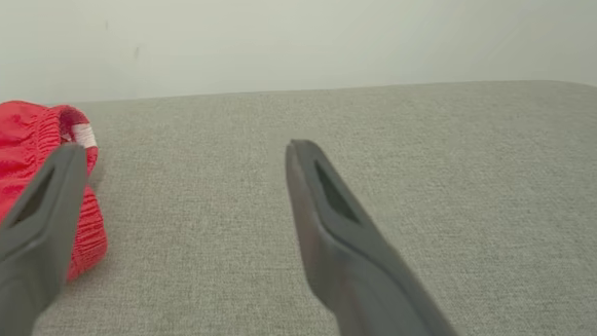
Input: Tell me how far into the scene the spot at (352,294) sits, measured from the camera. Use a full sentence.
Output: The spot at (352,294) has a depth from the camera of 0.082 m.
Input: Which sits further from the lens, the spot at (35,75) or the spot at (109,118)? Use a full sentence.
Output: Between the spot at (109,118) and the spot at (35,75), the greater distance from the camera belongs to the spot at (35,75).
Input: How far does the spot at (309,245) lie from the point of view of this shot? Use a full sentence.
Output: From the lens, the spot at (309,245) is about 0.095 m away.
Input: how about the spot at (301,335), is it farther than 0.5 m from the camera
Output: no
